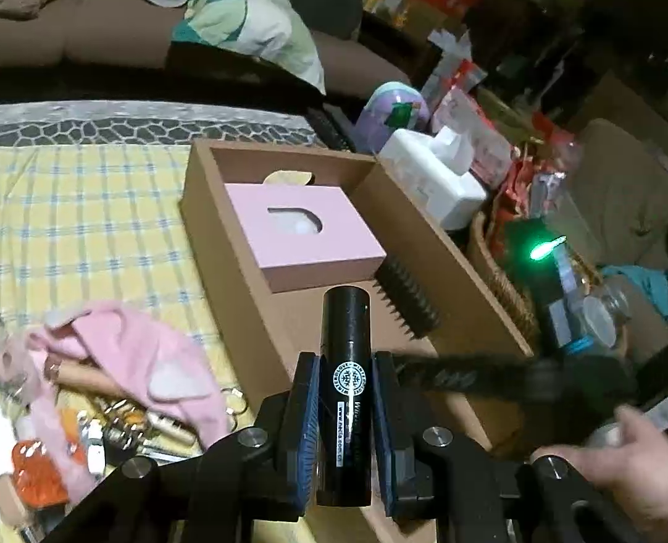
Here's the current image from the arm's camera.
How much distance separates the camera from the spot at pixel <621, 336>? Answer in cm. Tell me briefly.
Looking through the camera, the spot at pixel <621, 336> is about 50.8 cm away.
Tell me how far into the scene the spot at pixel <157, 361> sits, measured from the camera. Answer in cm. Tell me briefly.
The range from the camera to the spot at pixel <157, 361> is 23.5 cm.
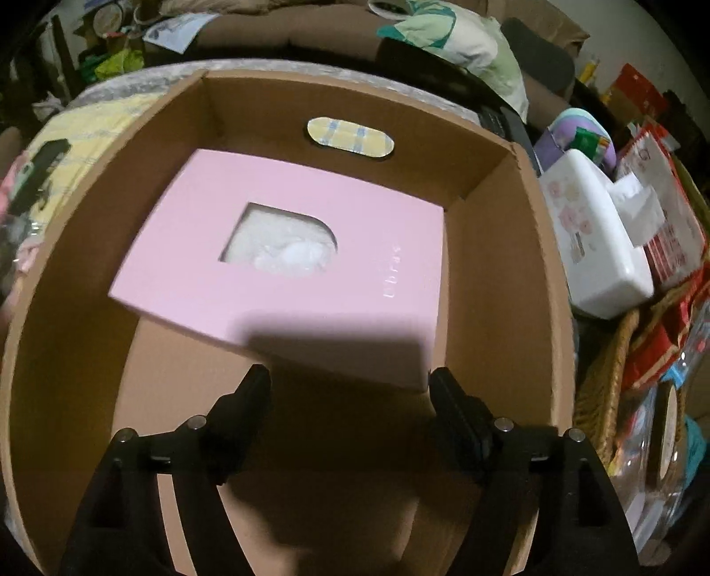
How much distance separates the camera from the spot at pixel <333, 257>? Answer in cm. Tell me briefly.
Looking through the camera, the spot at pixel <333, 257> is about 14.2 cm away.
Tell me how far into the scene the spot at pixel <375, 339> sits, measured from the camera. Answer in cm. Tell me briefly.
The range from the camera to the spot at pixel <375, 339> is 12.8 cm.
